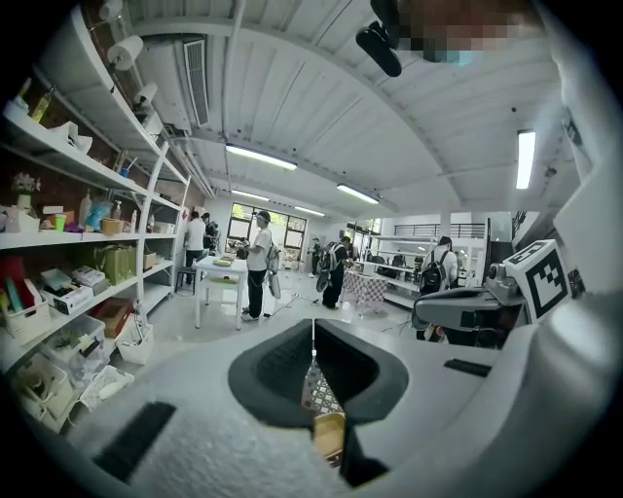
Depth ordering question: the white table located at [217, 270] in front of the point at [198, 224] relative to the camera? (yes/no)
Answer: yes
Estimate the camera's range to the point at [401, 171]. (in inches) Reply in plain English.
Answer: In this image, the depth of the point at [401, 171] is roughly 94.6 inches.
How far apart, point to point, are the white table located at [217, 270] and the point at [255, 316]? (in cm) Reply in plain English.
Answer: Measured in 3D, the distance from the white table located at [217, 270] to the point at [255, 316] is 89.4 centimeters.
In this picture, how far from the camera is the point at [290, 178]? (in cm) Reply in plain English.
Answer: From where the picture was taken, the point at [290, 178] is about 367.4 centimeters away.
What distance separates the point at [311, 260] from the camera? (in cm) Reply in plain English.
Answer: In camera coordinates, the point at [311, 260] has a depth of 474.0 centimeters.
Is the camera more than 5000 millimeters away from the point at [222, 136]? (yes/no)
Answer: no
